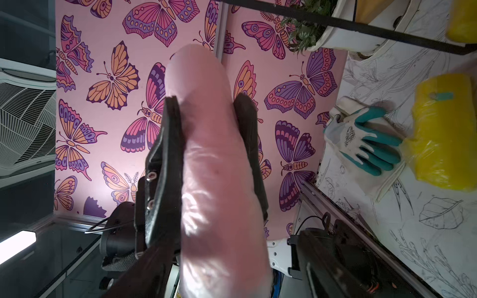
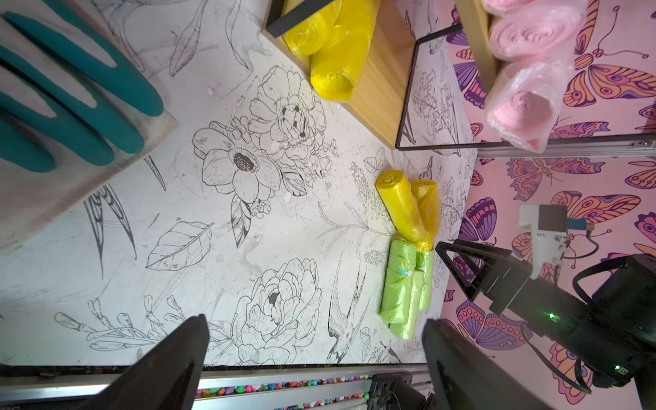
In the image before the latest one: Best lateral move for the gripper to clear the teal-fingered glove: left.
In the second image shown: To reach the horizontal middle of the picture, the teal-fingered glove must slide right.
